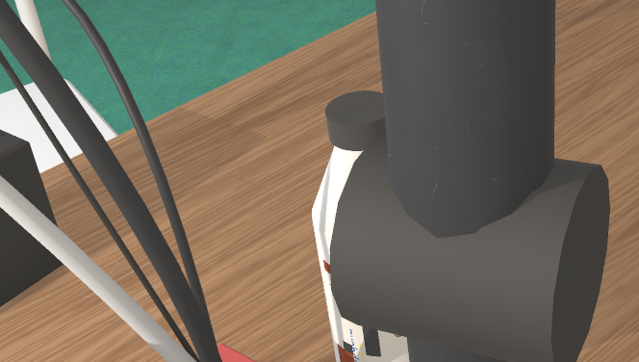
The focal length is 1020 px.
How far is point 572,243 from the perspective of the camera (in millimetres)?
332

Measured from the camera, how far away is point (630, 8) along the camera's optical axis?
88.1 cm

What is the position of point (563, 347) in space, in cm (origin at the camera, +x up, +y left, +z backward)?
(-5.6, -8.2, -34.5)

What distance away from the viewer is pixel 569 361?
0.356 metres

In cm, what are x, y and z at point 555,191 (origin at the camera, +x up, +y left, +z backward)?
(-0.3, -7.6, -33.2)

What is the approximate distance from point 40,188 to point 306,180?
184mm

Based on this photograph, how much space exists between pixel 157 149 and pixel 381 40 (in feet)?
1.600

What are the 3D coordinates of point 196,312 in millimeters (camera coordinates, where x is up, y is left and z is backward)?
(-52, 49, -409)

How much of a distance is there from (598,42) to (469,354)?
21.02 inches

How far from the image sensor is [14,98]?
1.700 meters

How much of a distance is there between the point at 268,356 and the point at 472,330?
25.3 cm

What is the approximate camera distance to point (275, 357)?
1.893 feet

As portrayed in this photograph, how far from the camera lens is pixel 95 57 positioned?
2899 millimetres

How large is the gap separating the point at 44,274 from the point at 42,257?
0.013m

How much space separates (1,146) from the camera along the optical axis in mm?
625

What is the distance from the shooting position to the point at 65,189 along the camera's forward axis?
0.758 meters

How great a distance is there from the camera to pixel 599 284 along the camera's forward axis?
0.382 metres
